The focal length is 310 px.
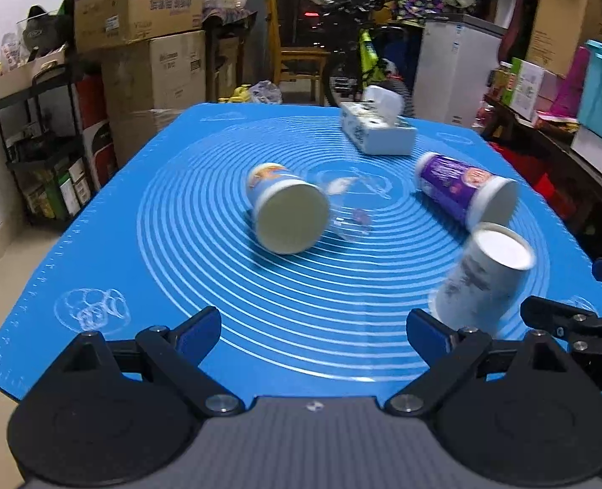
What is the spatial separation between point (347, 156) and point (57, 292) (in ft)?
1.373

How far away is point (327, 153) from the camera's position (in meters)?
0.463

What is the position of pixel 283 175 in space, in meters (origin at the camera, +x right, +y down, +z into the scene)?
(-0.016, -0.061, 0.278)

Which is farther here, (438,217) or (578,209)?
(578,209)

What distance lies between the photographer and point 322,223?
0.922 ft

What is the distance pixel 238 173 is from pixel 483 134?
122.9 centimetres

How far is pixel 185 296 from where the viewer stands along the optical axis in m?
0.243

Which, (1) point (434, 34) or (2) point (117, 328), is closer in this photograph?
(2) point (117, 328)

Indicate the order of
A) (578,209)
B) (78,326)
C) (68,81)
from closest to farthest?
(78,326) < (578,209) < (68,81)

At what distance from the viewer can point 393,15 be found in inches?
69.44

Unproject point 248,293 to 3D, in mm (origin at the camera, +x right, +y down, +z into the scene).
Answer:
(-43, 40, 251)

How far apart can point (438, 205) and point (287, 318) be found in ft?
0.819

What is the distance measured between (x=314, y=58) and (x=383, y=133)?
68.50 inches

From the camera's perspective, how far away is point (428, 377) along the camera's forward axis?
0.223 ft

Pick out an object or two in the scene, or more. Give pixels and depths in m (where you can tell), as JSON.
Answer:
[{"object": "purple cup", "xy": [466, 190], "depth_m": 0.295}, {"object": "tissue box", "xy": [375, 130], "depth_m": 0.440}, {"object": "clear plastic cup", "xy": [350, 210]}, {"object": "blue-and-orange cup", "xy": [287, 210], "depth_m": 0.261}]

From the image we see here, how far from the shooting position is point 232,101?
58.00 inches

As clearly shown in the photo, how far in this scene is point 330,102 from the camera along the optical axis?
1843 mm

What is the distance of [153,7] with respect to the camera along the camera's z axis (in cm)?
70.0
